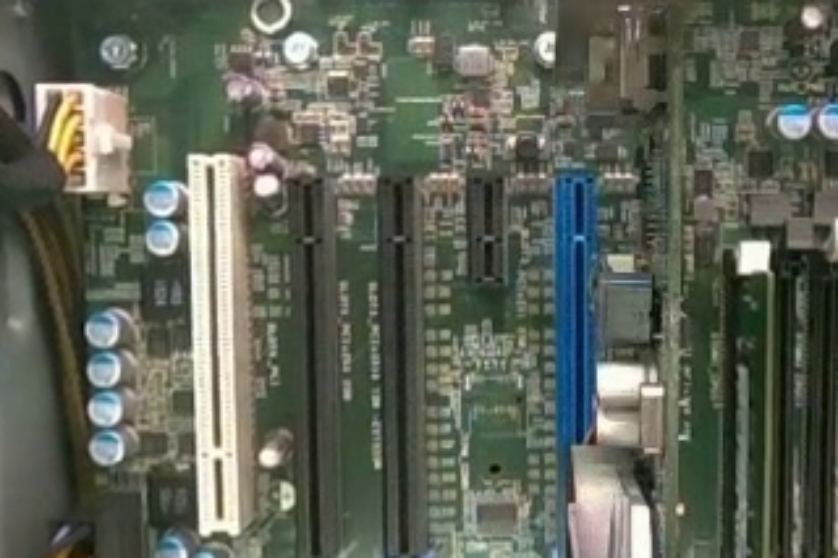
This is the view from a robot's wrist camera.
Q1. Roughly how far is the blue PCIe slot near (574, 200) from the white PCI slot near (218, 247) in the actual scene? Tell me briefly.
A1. ~8.1 centimetres

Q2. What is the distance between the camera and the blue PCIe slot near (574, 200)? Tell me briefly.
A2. About 23.6 centimetres from the camera.

